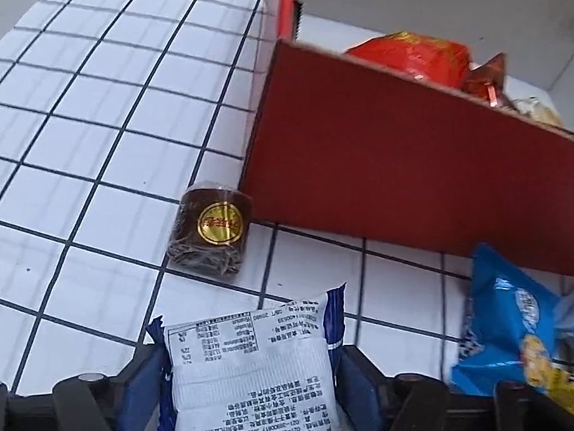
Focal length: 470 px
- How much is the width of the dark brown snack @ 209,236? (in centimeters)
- I'd say 3.2 cm.
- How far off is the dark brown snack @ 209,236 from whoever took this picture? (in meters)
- 0.196 m or so.
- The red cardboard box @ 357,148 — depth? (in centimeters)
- Its depth is about 17.7 cm.
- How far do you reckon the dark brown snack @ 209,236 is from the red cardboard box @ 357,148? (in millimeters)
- Best guess: 71 mm.
